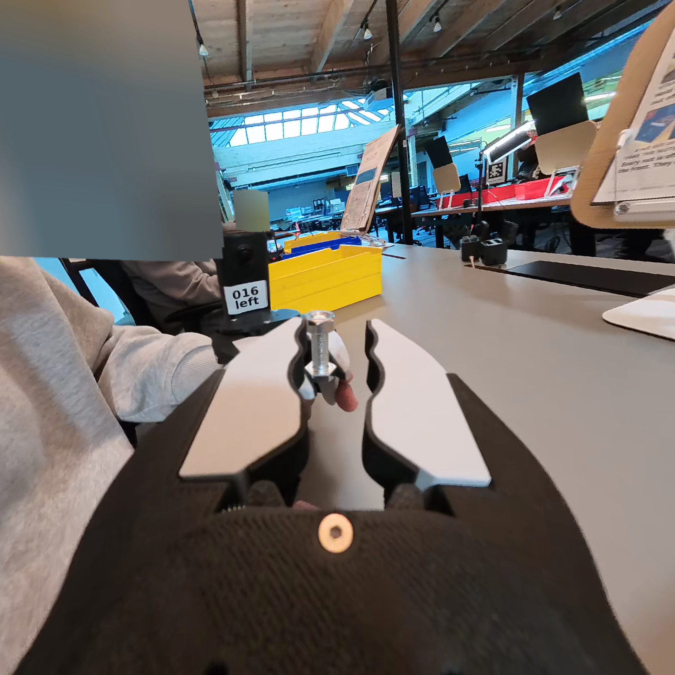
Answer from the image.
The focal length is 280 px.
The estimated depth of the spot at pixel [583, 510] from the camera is 17.8 cm.
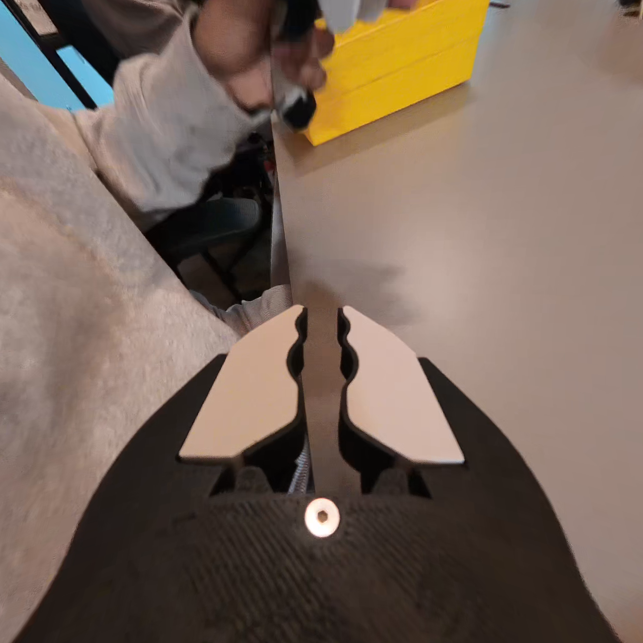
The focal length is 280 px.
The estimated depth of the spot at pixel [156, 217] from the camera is 33.7 cm.
